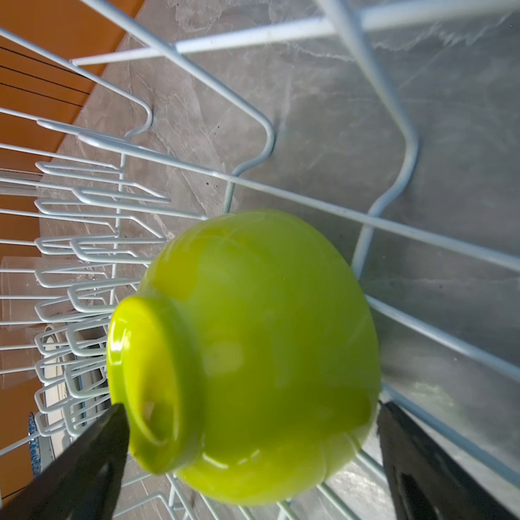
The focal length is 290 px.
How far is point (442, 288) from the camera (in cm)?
10.8
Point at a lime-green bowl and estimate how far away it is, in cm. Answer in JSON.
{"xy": [243, 371], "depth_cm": 7.9}
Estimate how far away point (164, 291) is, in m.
0.09
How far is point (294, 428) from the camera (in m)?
0.08
